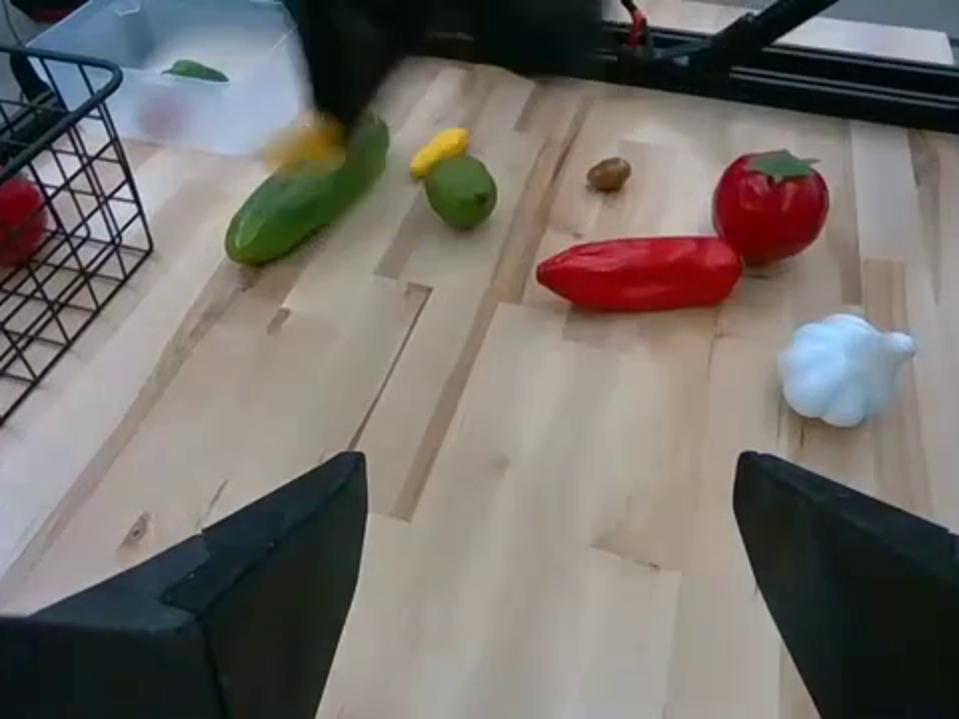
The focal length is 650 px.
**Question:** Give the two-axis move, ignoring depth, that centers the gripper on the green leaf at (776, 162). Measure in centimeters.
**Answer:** Right by 16cm and up by 4cm.

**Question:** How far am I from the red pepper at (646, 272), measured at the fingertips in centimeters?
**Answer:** Roughly 30cm.

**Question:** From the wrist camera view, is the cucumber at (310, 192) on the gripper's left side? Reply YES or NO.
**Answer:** YES.

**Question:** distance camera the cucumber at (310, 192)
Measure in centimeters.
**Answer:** Roughly 43cm.

